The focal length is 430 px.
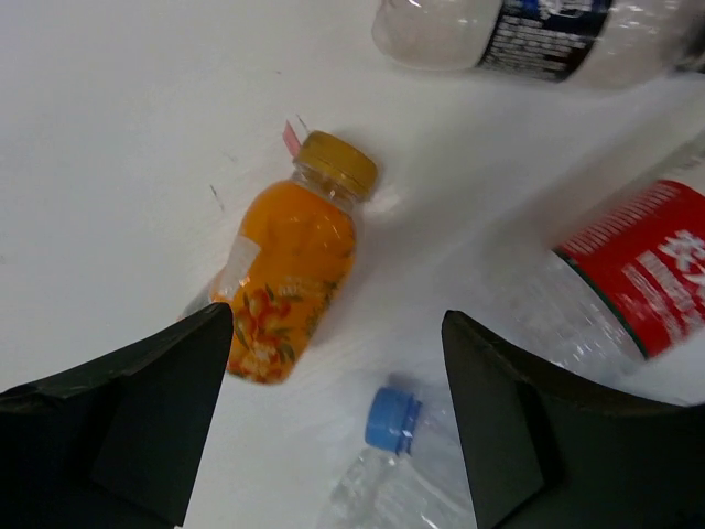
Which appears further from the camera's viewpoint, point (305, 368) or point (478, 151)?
point (305, 368)

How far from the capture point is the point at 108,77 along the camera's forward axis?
244 millimetres

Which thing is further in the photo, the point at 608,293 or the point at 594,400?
the point at 608,293

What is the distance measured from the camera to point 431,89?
222 millimetres

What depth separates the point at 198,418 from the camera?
12.1cm

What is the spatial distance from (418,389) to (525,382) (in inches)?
6.85

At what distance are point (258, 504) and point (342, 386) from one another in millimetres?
101

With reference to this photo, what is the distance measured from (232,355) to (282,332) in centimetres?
2.3

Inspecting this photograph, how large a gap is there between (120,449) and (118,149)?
0.219 m

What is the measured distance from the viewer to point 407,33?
180mm

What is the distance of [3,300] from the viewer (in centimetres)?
27.7

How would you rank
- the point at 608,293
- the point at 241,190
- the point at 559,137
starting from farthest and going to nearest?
the point at 241,190
the point at 559,137
the point at 608,293

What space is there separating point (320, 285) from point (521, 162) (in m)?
0.122

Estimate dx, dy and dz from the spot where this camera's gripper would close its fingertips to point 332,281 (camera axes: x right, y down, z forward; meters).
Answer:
(-0.003, -0.011, 0.051)

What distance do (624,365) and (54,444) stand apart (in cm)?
19.5

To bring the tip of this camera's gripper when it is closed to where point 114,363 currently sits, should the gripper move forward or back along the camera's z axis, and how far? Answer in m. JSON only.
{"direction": "back", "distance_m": 0.057}

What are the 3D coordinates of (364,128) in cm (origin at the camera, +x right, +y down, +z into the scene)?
(0.6, -7.4, 23.0)

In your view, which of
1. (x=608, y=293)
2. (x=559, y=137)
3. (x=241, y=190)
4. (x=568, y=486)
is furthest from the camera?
(x=241, y=190)

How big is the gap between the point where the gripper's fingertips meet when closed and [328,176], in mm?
75

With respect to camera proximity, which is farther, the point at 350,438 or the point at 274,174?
the point at 350,438

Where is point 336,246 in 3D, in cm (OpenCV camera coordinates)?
(-0.7, -1.0, 19.8)

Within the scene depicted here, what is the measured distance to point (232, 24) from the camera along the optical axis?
0.230 metres

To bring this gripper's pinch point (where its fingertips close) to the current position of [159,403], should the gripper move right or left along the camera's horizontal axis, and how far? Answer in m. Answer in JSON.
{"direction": "left", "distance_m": 0.037}

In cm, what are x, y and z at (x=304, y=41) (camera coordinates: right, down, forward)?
(-2.5, -12.0, 22.6)

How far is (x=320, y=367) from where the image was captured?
0.839ft

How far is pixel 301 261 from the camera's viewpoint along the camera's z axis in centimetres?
19.0

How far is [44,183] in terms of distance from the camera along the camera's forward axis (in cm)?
26.0
